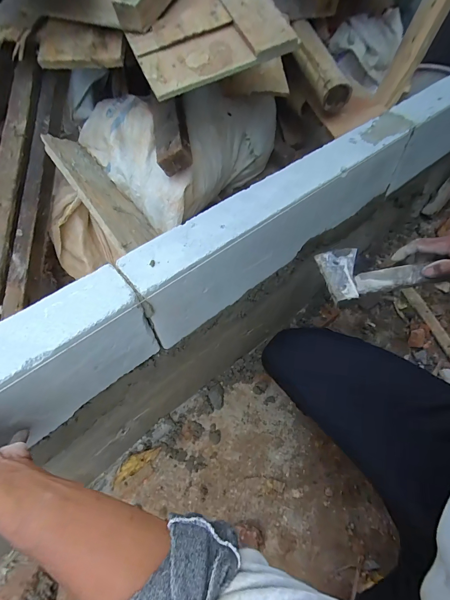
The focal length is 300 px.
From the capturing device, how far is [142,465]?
584 millimetres

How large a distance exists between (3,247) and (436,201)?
1.191 meters

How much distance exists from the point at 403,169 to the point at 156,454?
2.714 ft

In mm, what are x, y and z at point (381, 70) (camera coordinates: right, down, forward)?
(564, -827, 1091)

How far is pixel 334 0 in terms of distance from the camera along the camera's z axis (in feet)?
2.896

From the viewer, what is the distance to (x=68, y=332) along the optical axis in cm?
33.3

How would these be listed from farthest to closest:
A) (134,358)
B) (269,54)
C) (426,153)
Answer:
(426,153)
(269,54)
(134,358)

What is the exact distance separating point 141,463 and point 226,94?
0.852 meters

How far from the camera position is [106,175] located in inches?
32.02

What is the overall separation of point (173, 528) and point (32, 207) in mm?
732

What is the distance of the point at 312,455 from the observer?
0.627 meters

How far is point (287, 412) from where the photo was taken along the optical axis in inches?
26.01

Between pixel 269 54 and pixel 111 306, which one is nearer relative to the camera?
pixel 111 306

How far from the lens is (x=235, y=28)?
58.6 cm

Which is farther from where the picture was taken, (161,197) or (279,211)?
(161,197)

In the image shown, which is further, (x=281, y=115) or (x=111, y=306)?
(x=281, y=115)

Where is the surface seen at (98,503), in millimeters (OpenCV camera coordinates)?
(-105, 169, 252)

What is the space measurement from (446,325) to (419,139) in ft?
1.628

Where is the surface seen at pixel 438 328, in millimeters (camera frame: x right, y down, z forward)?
(587, 78, 832)

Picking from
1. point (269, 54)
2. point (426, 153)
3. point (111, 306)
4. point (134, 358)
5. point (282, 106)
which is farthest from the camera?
point (282, 106)

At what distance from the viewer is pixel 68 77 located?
0.813 meters

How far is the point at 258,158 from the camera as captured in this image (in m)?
0.989

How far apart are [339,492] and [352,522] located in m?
0.050
